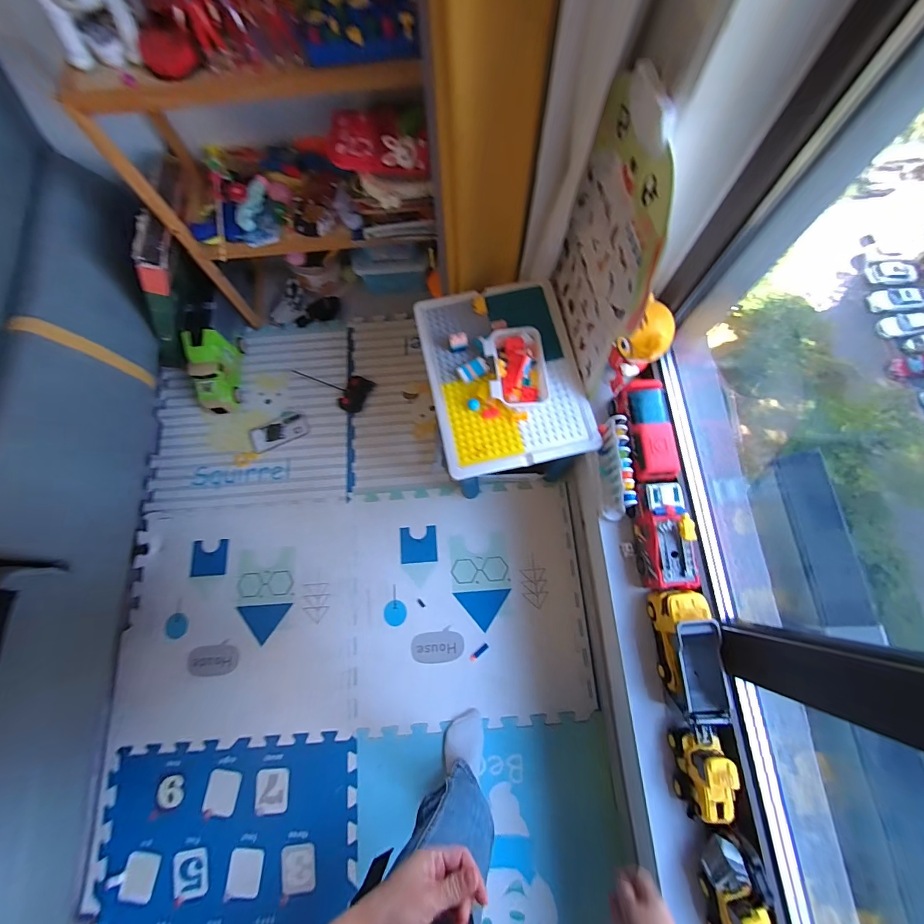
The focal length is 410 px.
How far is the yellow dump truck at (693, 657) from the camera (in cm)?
69.1
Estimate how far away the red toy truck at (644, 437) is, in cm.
78.0
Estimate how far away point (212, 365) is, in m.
1.121
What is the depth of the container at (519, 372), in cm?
82.2
